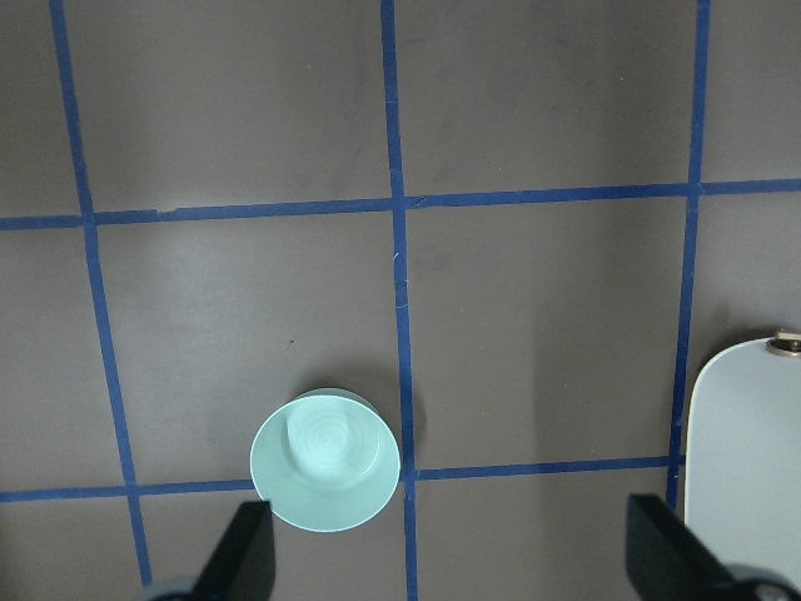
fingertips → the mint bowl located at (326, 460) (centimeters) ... 36.5
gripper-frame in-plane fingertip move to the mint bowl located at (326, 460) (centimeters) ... left by 8.0 and down by 11.9
